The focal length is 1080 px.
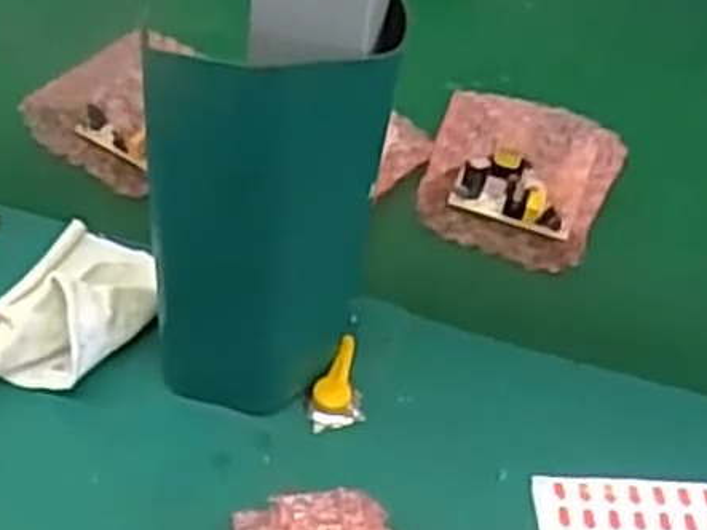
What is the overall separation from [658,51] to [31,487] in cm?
43.9

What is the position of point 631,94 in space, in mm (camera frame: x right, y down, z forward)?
(157, -96, 642)

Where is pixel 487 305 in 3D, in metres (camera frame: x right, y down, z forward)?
(0.066, 0.020, 0.549)

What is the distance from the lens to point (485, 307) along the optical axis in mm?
548

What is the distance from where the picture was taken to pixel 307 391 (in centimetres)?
46.4

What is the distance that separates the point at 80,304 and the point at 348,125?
14.7cm

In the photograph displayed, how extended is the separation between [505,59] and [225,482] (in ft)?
1.115

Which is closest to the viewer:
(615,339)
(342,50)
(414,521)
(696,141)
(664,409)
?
(342,50)

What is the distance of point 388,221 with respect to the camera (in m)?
0.557

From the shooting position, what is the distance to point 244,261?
1.303 ft

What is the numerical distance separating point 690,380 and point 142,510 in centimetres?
26.9

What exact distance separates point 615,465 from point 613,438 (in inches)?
0.50

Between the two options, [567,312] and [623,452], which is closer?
[623,452]

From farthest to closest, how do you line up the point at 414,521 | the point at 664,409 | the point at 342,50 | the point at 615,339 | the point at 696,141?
the point at 696,141 → the point at 615,339 → the point at 664,409 → the point at 414,521 → the point at 342,50

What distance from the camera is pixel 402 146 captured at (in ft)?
1.918

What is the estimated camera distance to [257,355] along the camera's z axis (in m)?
0.434

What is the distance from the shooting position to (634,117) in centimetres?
63.5

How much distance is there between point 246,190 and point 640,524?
21.0cm

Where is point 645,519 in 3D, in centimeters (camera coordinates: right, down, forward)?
(11.6, 10.2, 44.5)

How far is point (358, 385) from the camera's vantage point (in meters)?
0.473

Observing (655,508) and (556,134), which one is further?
(556,134)

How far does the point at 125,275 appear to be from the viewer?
48.8cm

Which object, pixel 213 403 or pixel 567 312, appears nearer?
pixel 213 403
